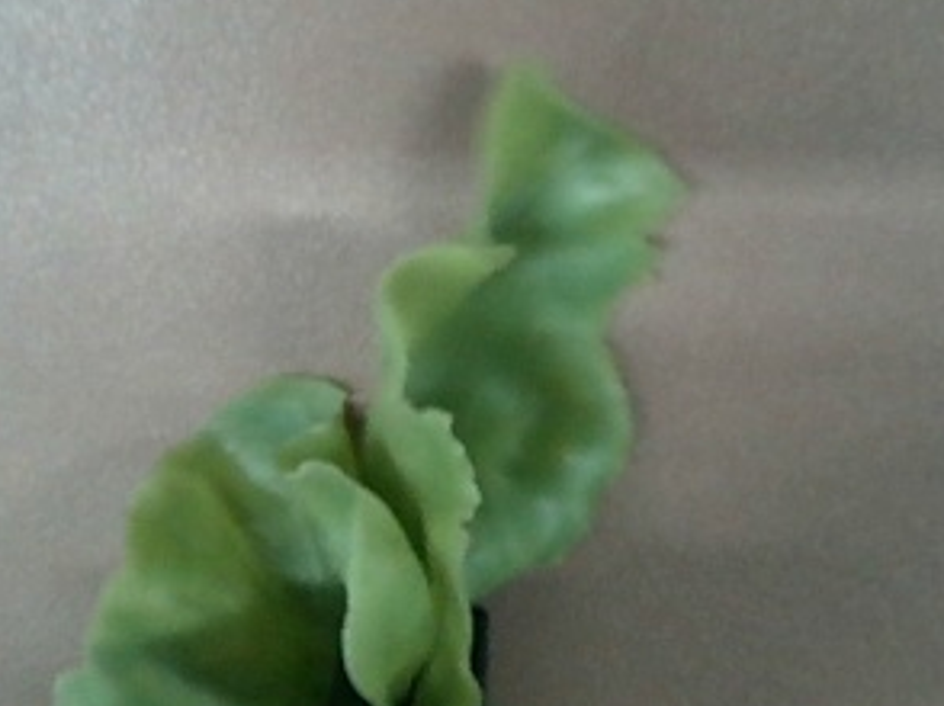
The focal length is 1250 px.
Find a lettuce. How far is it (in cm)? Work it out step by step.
Position in the image: (309, 537)
Opposite edges: (254, 392), (544, 564)
Apparent span = √((544 - 254)² + (564 - 392)²) = 337 px
True span ≈ 4.2 cm
Depth = focal length × true span / apparent span = 1250 × 4.2 / 337 = 15.6 cm
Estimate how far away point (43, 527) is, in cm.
16.1
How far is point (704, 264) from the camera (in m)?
0.154
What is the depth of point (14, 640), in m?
0.164
